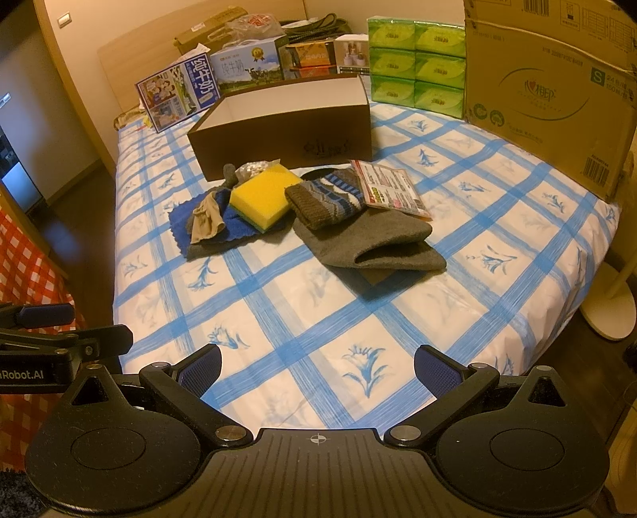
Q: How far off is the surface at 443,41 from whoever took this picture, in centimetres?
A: 49.2
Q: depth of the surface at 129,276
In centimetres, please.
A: 43.7
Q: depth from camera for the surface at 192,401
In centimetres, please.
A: 6.8
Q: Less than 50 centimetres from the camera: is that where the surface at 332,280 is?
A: Yep
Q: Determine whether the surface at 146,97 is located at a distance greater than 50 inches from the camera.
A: Nope
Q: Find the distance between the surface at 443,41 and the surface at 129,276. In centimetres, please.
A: 82.8
